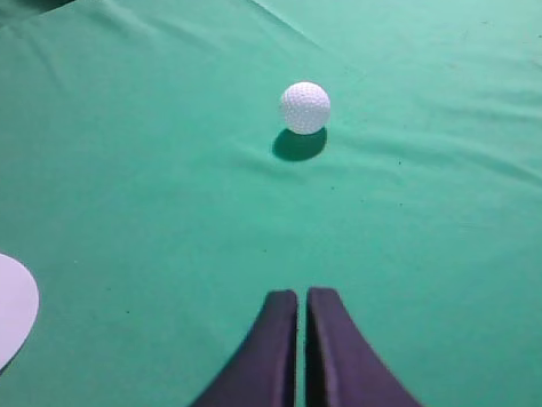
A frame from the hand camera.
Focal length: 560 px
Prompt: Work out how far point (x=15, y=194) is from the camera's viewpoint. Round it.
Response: 44 centimeters

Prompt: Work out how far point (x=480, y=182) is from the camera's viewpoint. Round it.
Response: 37 centimeters

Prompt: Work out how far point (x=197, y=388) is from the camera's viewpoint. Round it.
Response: 30 centimeters

